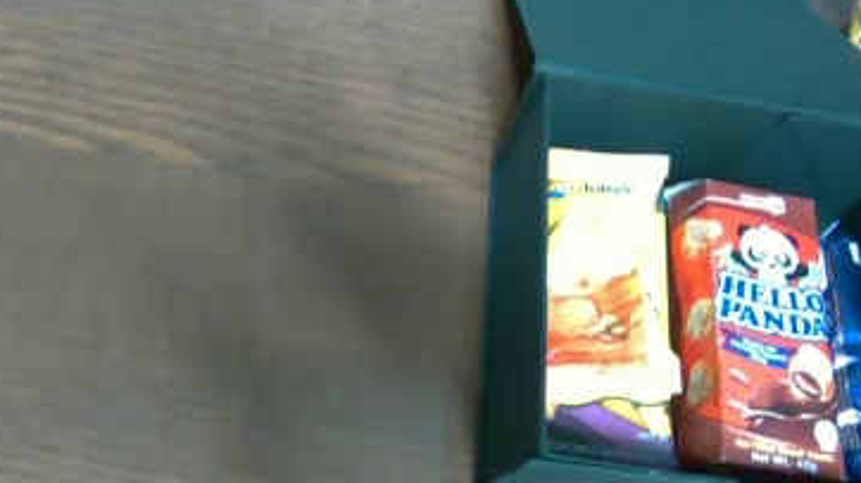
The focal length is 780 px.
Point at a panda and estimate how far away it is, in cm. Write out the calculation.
Pixel: (764, 255)
Opposite edges: (740, 242), (807, 273)
Size in pixels = sqrt((807 - 740)^2 + (273 - 242)^2) = 74 px
Actual size ≈ 3.5 cm
Distance from the camera = focal length * actual size / size in pixels = 780 * 3.5 / 74 = 36.9 cm
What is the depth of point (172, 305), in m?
0.373
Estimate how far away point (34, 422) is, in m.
0.345
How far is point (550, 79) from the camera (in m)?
0.353
